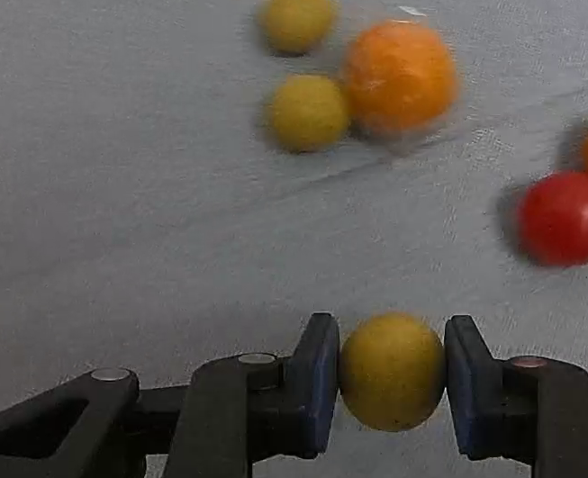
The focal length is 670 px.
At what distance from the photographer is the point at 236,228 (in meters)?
0.22

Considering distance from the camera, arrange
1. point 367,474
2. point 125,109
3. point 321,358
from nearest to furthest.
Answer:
point 321,358 → point 367,474 → point 125,109

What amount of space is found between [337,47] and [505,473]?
0.16 metres

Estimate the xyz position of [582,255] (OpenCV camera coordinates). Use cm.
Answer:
(8.8, 0.6, 19.3)

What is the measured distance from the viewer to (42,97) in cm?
24.3

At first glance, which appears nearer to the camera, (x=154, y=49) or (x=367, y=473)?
(x=367, y=473)

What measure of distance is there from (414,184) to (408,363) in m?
0.10

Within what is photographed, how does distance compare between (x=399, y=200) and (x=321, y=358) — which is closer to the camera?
(x=321, y=358)

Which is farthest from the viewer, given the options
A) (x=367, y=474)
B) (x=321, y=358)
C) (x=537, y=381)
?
(x=367, y=474)

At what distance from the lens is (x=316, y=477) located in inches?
7.50

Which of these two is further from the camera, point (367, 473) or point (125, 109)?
point (125, 109)

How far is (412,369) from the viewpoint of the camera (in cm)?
12.7

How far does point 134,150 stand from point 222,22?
2.37 inches

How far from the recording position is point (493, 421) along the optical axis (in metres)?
0.10

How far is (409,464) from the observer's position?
189 mm

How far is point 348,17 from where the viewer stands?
0.24 metres

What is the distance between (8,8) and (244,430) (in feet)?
0.80

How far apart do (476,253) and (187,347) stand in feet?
0.32

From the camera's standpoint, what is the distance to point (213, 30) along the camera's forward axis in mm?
244

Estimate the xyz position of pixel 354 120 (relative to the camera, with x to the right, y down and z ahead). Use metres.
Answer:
(0.020, -0.040, 0.223)

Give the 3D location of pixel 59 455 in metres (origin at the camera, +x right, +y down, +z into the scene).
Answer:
(-0.029, 0.027, 0.076)

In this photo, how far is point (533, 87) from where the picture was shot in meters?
0.22

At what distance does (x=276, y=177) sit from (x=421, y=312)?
65mm
